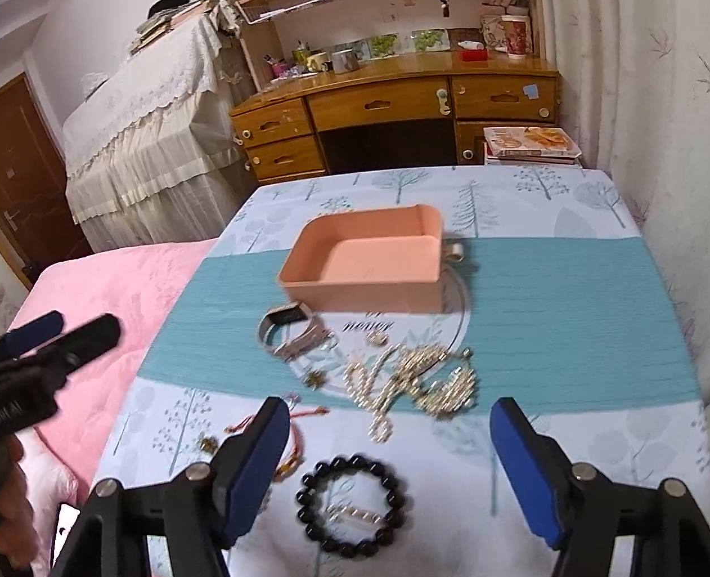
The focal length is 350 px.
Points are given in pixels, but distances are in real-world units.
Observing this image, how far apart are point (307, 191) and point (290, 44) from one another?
129.7 cm

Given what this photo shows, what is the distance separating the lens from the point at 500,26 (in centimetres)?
95.2

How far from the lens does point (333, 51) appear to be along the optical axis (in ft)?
4.45

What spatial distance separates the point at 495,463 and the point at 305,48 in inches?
67.48

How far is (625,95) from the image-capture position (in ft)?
1.35

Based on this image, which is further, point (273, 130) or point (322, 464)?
point (273, 130)

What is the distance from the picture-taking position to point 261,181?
140.3cm

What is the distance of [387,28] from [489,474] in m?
1.67

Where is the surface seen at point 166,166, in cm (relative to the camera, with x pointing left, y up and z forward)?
(85.5, 55.5, 131.6)

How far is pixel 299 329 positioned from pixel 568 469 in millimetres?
333

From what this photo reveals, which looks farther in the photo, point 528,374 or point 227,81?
point 227,81

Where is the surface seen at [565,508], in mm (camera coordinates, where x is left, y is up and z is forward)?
(-48, -51, 57)

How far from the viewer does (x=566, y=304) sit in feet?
1.00

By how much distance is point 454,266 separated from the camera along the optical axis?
1.255 feet

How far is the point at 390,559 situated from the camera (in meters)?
0.20

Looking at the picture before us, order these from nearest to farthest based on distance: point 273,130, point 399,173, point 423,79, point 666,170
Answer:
point 666,170
point 399,173
point 423,79
point 273,130

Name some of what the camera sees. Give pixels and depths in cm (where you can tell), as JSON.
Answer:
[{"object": "tabletop", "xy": [558, 272], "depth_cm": 33.5}, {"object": "thin red cord bracelet", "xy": [297, 446]}, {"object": "peach-coloured rectangular plastic tray", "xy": [361, 298], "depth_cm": 35.3}, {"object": "black round-bead bracelet", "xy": [354, 504]}]

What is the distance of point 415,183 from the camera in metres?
0.53
